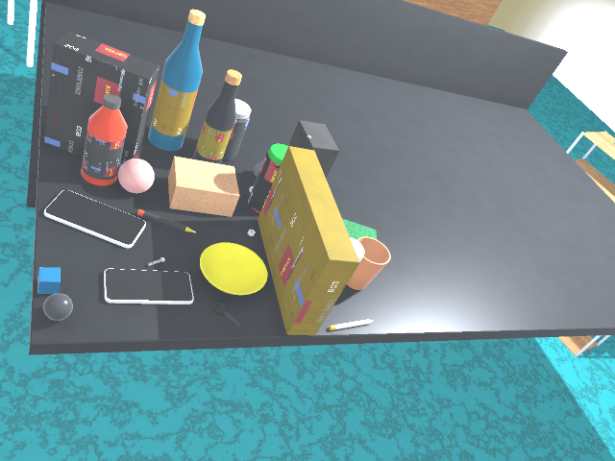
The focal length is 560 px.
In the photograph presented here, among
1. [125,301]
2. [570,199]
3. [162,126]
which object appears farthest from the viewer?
[570,199]

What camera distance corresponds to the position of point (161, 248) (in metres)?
1.015

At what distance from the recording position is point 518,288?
4.405 ft

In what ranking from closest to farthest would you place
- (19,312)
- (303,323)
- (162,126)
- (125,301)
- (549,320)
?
(125,301), (303,323), (162,126), (549,320), (19,312)

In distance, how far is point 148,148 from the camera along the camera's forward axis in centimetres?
121.2

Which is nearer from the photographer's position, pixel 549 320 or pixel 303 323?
pixel 303 323

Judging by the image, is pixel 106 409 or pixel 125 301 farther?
pixel 106 409

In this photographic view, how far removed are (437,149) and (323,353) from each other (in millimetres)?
801

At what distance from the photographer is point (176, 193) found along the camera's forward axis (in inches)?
42.33

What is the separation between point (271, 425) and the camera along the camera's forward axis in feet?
5.552

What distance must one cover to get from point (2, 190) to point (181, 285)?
134.9 cm

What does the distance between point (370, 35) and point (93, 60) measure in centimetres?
111.3

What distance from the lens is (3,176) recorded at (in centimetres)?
202.4

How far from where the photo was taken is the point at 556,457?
2.019m

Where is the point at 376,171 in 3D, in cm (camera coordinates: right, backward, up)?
(18.3, -149.9, 15.8)

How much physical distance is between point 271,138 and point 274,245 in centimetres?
44.2

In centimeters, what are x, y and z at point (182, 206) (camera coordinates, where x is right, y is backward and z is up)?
(-24.6, -110.2, 4.6)

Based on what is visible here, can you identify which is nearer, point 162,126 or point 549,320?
point 162,126

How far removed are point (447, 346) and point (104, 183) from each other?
5.225 feet

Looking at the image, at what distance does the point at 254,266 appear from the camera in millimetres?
1049

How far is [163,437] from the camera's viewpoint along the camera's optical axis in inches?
60.86

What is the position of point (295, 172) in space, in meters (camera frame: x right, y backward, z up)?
(-0.022, -1.011, 0.105)

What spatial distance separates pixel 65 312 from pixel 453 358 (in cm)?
169.9
